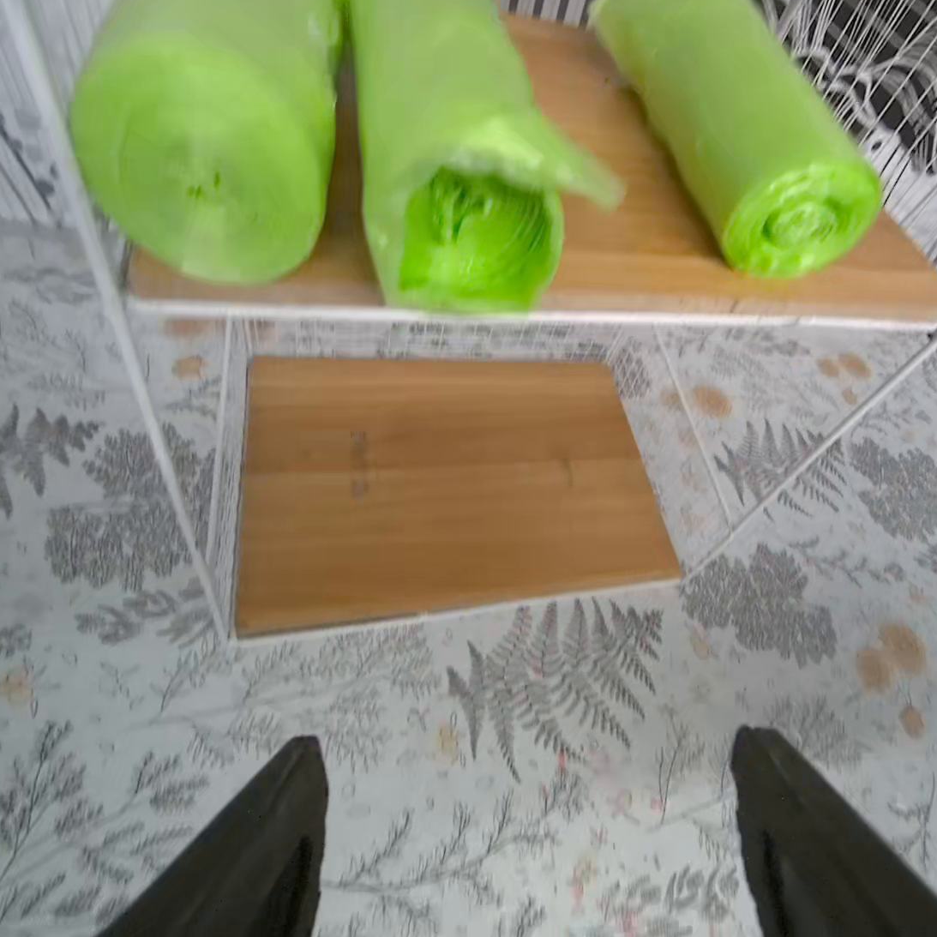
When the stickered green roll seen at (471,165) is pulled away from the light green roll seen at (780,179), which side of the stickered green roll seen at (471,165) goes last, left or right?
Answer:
right
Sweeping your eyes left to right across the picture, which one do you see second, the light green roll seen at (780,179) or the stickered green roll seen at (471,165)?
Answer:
the light green roll
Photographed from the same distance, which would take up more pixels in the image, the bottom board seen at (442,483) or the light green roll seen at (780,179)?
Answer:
the bottom board
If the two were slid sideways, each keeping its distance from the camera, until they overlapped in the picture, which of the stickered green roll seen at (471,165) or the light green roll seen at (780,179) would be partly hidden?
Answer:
the light green roll
